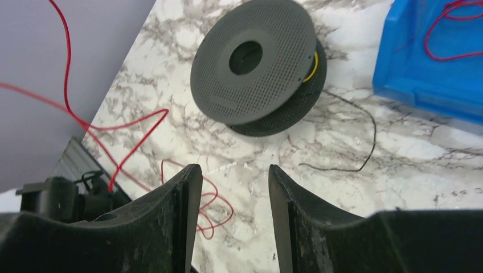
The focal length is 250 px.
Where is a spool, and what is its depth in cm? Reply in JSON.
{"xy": [258, 68], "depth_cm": 33.2}
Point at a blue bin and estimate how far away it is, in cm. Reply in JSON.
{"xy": [453, 98], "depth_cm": 22.3}
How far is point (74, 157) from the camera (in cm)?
64.5
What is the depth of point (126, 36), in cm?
67.3
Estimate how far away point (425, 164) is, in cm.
26.6
